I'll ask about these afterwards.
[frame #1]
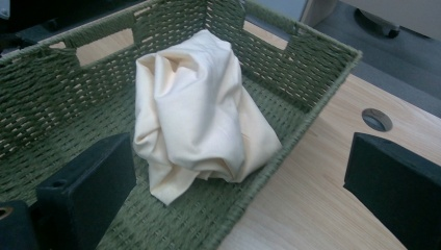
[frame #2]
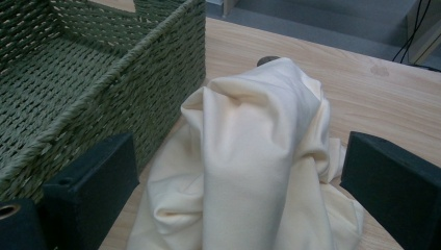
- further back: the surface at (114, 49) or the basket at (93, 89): the surface at (114, 49)
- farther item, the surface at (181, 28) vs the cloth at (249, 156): the surface at (181, 28)
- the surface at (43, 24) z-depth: 33.0 centimeters
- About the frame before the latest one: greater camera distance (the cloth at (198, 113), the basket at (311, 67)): the basket
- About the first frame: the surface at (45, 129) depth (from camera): 28.9 centimeters
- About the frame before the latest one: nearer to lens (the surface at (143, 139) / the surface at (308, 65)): the surface at (143, 139)
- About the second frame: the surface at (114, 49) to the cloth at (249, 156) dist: 30.5 centimeters
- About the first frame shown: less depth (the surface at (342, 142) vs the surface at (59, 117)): the surface at (59, 117)
